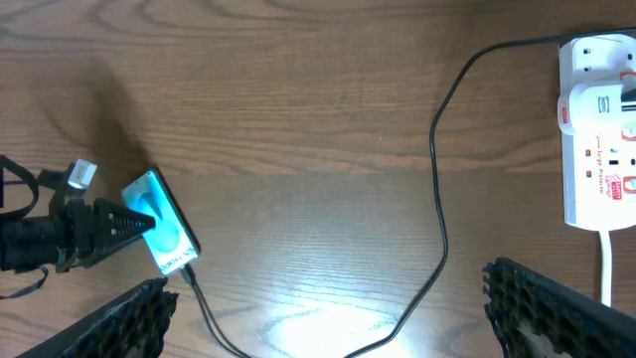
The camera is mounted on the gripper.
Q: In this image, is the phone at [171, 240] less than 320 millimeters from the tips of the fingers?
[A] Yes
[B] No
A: B
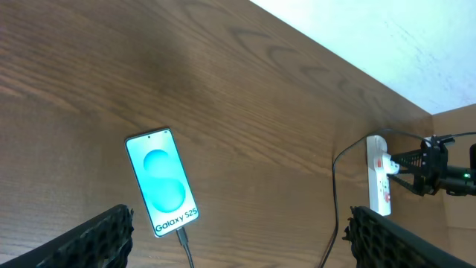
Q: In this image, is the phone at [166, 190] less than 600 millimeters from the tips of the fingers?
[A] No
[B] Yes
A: B
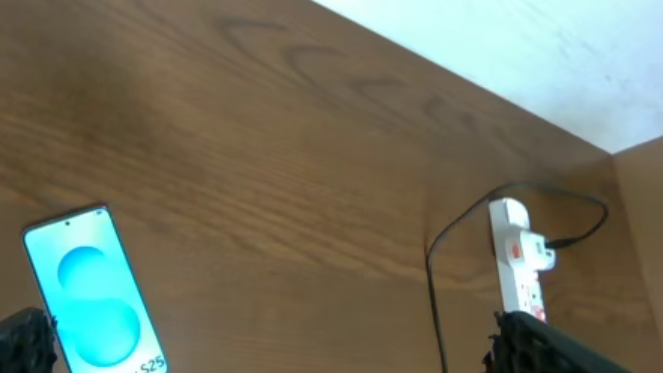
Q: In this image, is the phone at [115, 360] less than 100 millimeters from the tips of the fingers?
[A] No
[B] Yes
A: A
